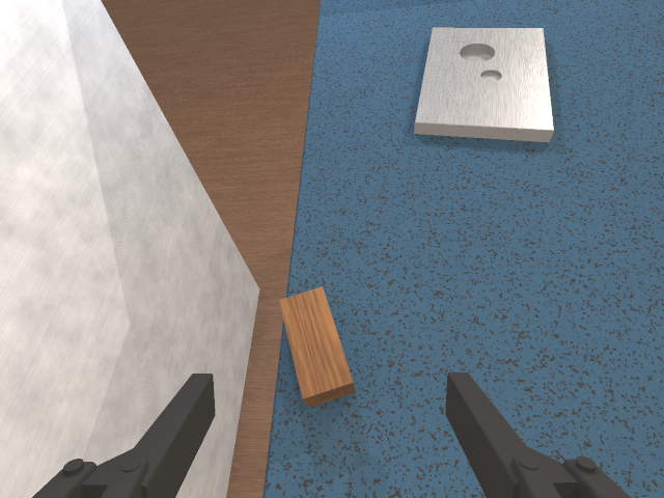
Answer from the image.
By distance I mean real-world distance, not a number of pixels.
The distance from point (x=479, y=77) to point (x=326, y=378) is 30.8 cm.
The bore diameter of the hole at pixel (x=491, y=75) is 1.9 cm.
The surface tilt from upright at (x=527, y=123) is 88°.
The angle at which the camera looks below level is 55°.
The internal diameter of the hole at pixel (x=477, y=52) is 3.3 cm.
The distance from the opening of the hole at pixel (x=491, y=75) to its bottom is 0.4 cm.
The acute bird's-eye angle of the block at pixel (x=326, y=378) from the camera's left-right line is 74°.
